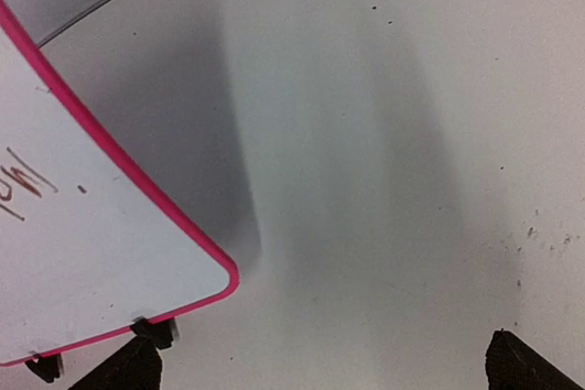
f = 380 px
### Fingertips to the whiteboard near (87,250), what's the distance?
approximately 16.0 cm

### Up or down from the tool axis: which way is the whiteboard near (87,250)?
down

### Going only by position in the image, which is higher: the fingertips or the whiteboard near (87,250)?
the whiteboard near (87,250)

